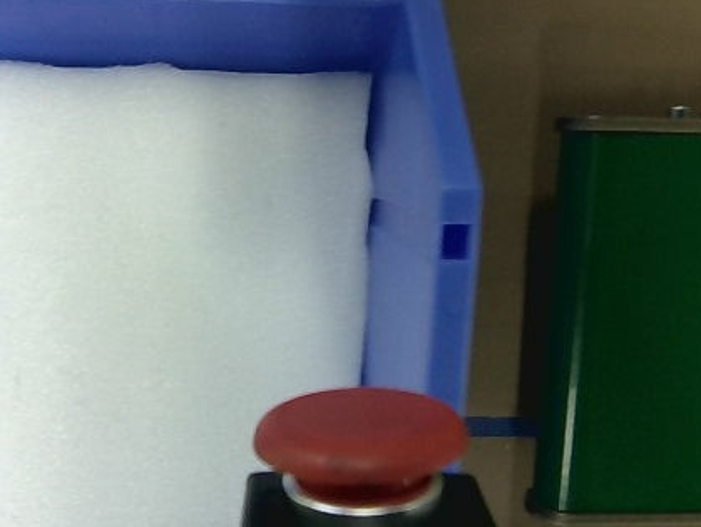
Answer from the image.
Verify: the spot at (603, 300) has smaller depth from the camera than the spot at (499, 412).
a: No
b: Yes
b
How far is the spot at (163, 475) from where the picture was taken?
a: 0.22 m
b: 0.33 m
b
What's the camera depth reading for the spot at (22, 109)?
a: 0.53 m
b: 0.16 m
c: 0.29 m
c
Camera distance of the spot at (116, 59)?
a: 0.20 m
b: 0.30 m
b
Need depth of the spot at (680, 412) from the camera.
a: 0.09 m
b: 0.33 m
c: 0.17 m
b
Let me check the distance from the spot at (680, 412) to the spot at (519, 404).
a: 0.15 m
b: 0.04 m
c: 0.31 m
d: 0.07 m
d
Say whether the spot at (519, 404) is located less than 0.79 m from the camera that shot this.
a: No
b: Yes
b
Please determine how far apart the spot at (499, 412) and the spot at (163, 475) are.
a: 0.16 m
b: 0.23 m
a
